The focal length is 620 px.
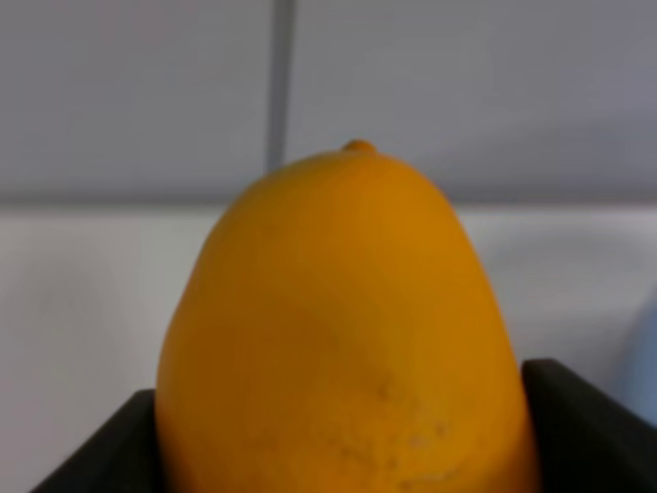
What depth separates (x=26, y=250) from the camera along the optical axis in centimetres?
22.9

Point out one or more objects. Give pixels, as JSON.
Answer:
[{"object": "mango", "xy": [345, 338]}]

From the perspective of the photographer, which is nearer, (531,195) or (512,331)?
(512,331)

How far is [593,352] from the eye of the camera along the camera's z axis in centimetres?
24.4

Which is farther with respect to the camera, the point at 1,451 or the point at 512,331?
the point at 512,331

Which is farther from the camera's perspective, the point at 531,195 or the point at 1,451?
the point at 531,195

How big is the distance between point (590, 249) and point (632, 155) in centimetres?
5.2

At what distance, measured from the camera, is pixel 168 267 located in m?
0.234

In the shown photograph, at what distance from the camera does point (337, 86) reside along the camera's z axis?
23.0 cm

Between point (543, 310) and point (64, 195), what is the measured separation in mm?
192

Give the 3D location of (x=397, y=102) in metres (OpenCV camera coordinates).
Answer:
(0.024, -0.057, 0.239)

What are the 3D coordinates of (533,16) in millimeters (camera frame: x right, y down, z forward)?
(68, -80, 216)

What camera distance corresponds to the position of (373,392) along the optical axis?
0.255ft

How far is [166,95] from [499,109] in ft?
0.419

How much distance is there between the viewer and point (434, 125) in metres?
0.251

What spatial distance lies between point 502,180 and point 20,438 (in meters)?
0.213

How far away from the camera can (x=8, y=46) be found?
197mm

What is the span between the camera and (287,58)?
8.52 inches
